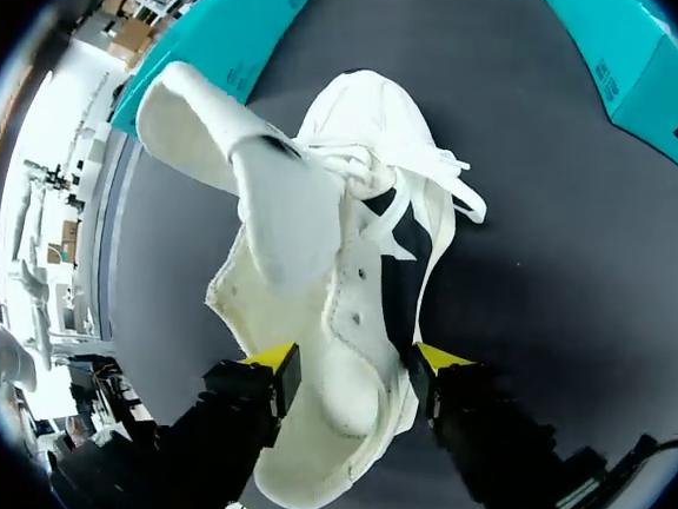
depth of the spot at pixel [434, 70]: 18cm
dist the spot at pixel [418, 445] to the spot at pixel [266, 117]: 37cm
the spot at pixel [509, 97] distance to camera: 15cm
range to the spot at pixel [480, 265]: 15cm
more distant: the spot at pixel [418, 445] or the spot at pixel [266, 117]: the spot at pixel [266, 117]
